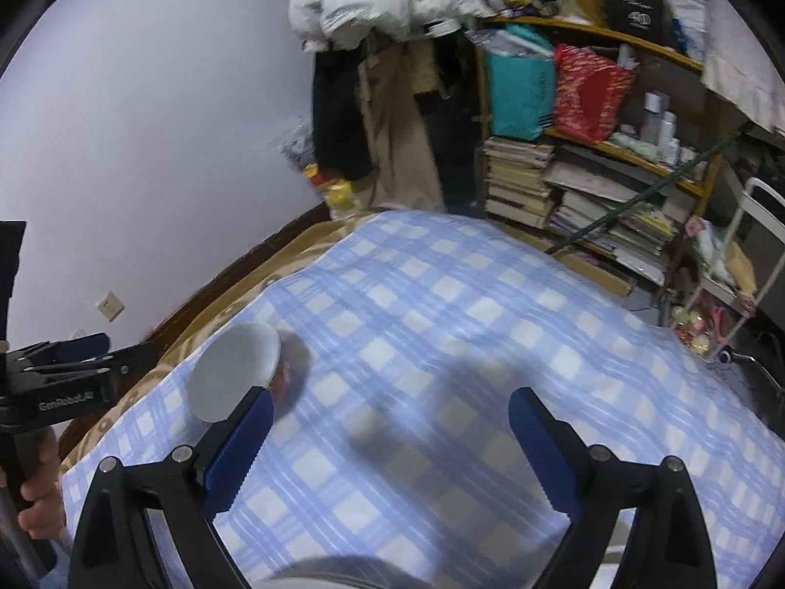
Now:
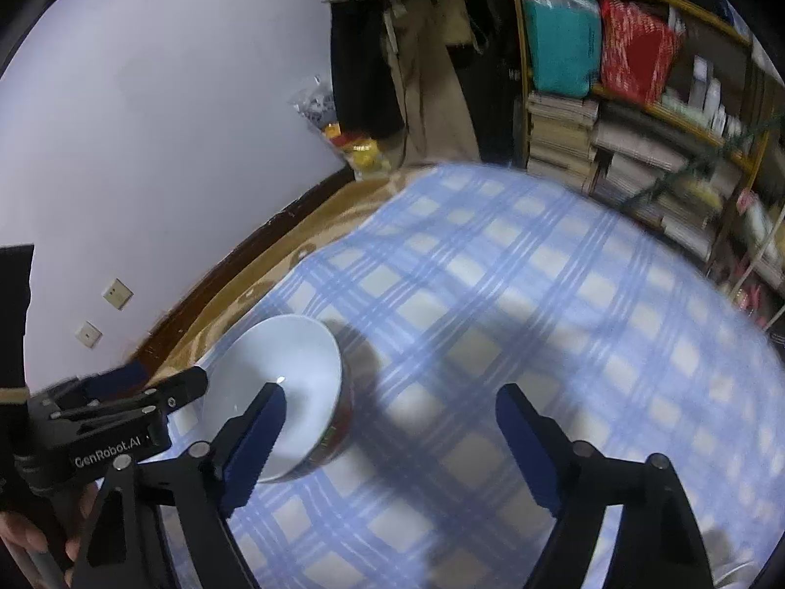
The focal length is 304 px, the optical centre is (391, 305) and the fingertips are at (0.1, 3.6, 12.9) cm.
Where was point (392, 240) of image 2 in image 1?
[335, 274]
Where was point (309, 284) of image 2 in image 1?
[271, 304]
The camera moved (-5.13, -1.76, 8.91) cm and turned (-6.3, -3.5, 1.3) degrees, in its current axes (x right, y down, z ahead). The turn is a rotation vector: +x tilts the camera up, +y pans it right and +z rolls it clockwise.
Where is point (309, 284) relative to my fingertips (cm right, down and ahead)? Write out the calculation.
In image 1: (271, 304)
Lens distortion: too large to triangulate
Depth ≈ 27.2 cm
Right of the camera ≈ -7.5 cm
Down from the camera ≈ -1.9 cm
From the fingertips = (right, down, depth) - fingertips = (-7.5, -1.9, 27.2) - (0.1, 3.6, 12.9) = (-7.6, -5.5, 14.3) cm
Would closing now pinch that exact spot? no
